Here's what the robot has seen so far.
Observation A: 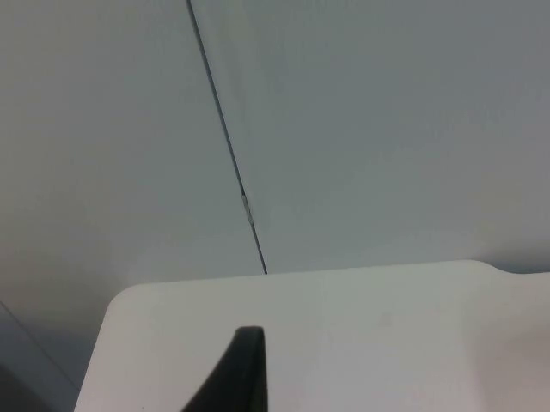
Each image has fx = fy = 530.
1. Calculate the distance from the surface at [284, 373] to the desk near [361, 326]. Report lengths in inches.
approximately 4.3 in
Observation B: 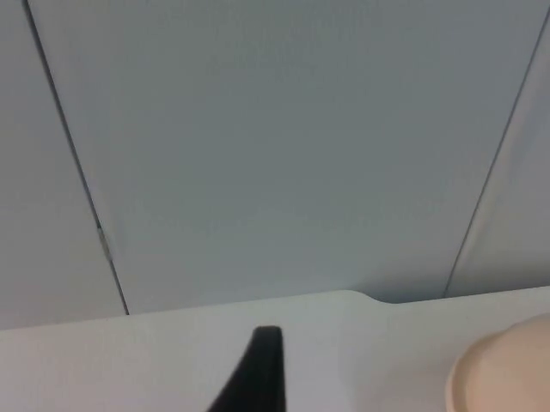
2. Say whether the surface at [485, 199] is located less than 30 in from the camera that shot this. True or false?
true
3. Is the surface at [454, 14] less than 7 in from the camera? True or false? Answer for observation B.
false
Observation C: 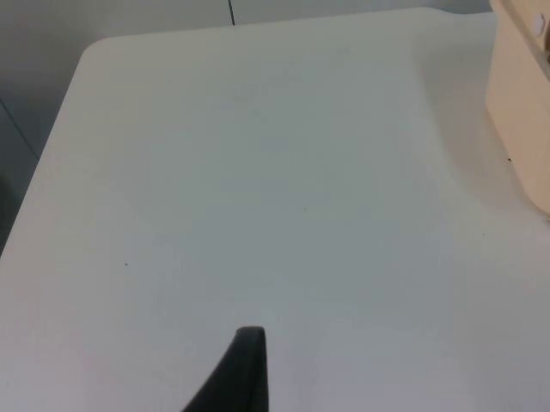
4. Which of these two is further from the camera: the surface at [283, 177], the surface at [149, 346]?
the surface at [283, 177]
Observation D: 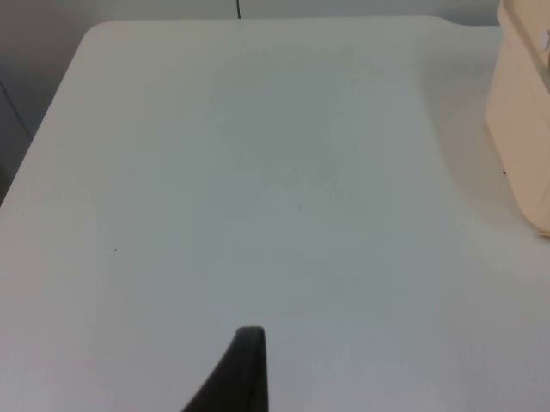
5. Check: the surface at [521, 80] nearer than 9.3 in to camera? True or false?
false
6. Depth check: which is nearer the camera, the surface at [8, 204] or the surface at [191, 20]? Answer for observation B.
the surface at [191, 20]
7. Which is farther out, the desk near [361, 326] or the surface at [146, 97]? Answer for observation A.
the desk near [361, 326]
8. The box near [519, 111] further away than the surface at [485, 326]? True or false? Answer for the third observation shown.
true
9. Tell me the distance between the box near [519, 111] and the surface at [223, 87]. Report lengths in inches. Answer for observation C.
approximately 13.6 in
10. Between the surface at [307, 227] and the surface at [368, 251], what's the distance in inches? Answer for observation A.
approximately 3.5 in
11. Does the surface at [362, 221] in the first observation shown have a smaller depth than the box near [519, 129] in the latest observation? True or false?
false
